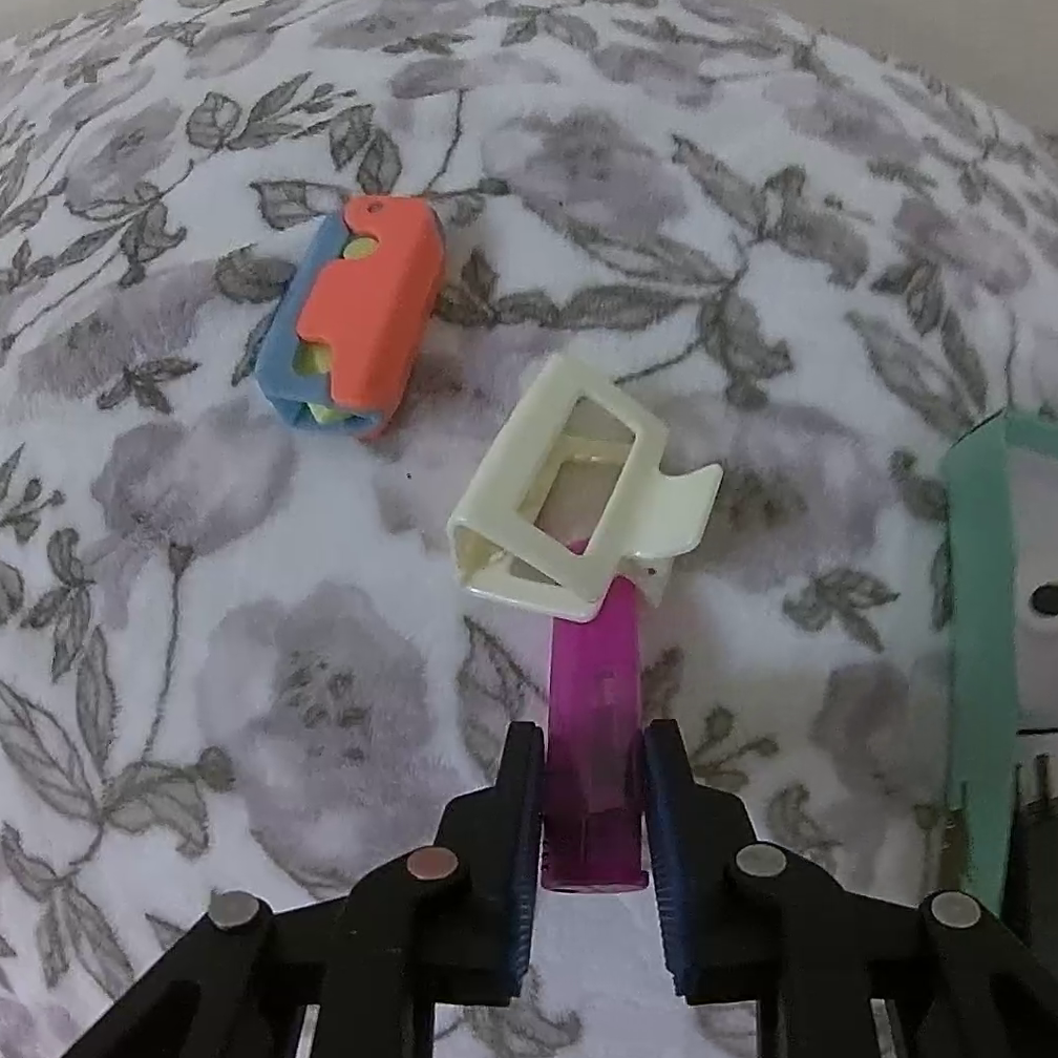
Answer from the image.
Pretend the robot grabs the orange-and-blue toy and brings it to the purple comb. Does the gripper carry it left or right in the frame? right
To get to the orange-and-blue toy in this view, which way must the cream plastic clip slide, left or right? left
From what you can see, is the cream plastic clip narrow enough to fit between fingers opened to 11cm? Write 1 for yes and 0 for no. 1
